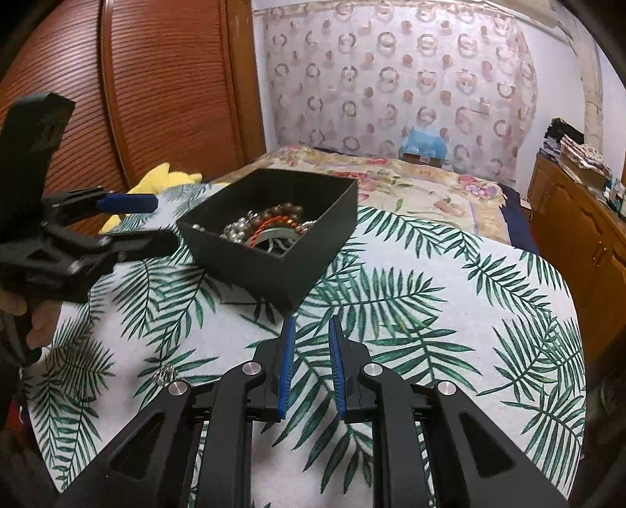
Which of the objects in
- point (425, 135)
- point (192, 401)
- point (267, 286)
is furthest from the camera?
point (425, 135)

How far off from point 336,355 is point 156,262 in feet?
0.833

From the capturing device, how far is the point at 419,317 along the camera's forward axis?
0.550 ft

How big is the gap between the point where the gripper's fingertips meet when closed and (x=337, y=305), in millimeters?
58

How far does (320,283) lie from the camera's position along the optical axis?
0.665ft

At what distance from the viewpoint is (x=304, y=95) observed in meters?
1.761

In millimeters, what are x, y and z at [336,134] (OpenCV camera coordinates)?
(222, -1137, 1895)

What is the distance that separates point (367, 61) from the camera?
1.356m

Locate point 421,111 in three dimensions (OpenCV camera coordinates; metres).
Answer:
(0.863, -1.186, 1.464)

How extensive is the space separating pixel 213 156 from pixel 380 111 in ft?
4.424

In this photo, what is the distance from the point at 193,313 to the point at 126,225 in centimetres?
29.8

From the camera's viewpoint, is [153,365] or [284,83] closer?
[153,365]

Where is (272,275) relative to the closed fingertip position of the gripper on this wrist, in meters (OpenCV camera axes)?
(-0.027, -0.028, 0.032)

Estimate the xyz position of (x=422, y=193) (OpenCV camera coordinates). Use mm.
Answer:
(483, -307, 941)

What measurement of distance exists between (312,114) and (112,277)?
2126 mm

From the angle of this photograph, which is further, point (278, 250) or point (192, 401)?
point (278, 250)

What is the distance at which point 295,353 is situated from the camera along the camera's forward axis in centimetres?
15.7

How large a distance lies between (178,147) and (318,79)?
1413mm

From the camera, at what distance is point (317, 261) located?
189 millimetres

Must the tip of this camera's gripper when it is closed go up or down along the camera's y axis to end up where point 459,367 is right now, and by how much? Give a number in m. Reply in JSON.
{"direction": "down", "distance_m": 0.035}

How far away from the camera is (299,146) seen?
1397mm

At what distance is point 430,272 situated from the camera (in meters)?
0.199

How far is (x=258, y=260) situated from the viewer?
159mm

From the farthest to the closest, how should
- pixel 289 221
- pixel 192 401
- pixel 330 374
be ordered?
pixel 289 221, pixel 330 374, pixel 192 401

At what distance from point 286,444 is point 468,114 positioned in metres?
2.082

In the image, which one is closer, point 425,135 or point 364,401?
point 364,401

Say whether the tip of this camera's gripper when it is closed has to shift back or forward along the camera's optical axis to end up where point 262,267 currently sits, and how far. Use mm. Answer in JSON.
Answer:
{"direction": "forward", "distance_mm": 32}
